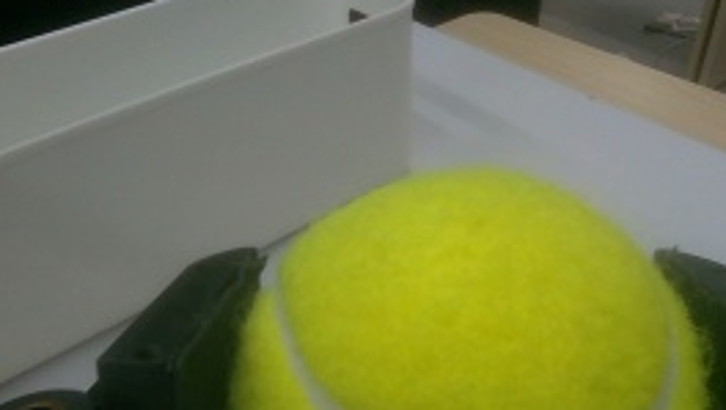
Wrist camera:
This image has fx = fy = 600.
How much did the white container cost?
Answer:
Can't tell from the photo
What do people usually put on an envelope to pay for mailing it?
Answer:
A postage stamp
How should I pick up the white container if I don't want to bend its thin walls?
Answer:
Lift gently, supporting it from underneath
Depth estimate for the surface at x=617, y=26, please. Tell me briefly.
Answer:
Approximately 203 cm.
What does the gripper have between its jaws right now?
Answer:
A yellow tennis ball
